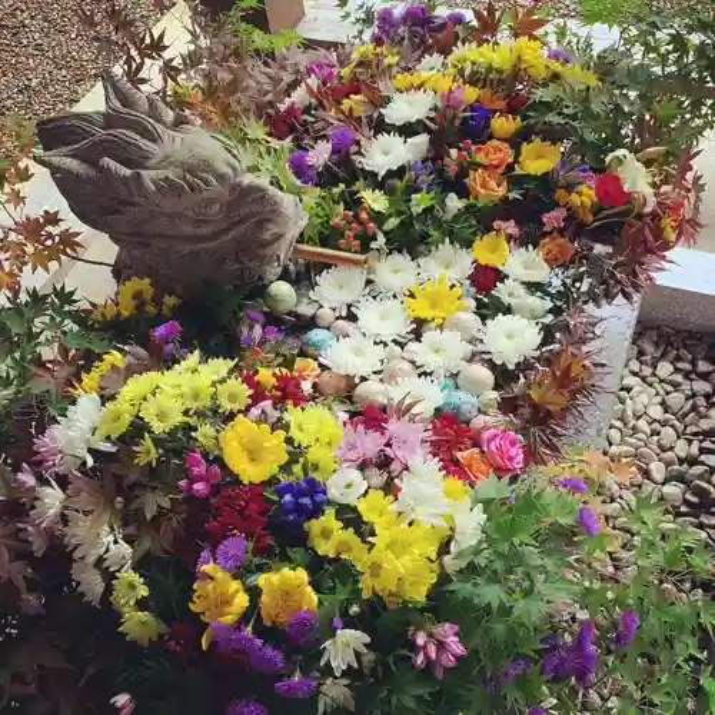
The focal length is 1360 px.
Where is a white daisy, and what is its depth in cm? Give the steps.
Position in the image: (423, 494)
Opposite edges: (421, 462), (425, 524)
Size in the image = √((425 - 421)² + (524 - 462)²) = 62 px
Actual size ≈ 7.7 cm
Depth = focal length × actual size / size in the image = 1360 × 7.7 / 62 = 168.9 cm
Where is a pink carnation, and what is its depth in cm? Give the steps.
Position in the image: (502, 451)
Opposite edges: (488, 429), (516, 472)
Size in the image = √((516 - 488)² + (472 - 429)²) = 51 px
Actual size ≈ 7.0 cm
Depth = focal length × actual size / size in the image = 1360 × 7.0 / 51 = 186.7 cm
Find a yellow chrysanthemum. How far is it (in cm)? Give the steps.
Position in the image: (252, 449)
Opposite edges: (223, 431), (279, 468)
Size in the image = √((279 - 223)² + (468 - 431)²) = 67 px
Actual size ≈ 8.6 cm
Depth = focal length × actual size / size in the image = 1360 × 8.6 / 67 = 174.6 cm
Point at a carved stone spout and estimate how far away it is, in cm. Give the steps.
Position in the image: (169, 195)
Opposite edges: (43, 120), (283, 263)
Size in the image = √((283 - 43)² + (263 - 120)²) = 279 px
Actual size ≈ 39.3 cm
Depth = focal length × actual size / size in the image = 1360 × 39.3 / 279 = 191.6 cm
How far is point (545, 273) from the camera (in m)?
2.101
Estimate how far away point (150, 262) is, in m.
2.040
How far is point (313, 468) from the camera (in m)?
1.754
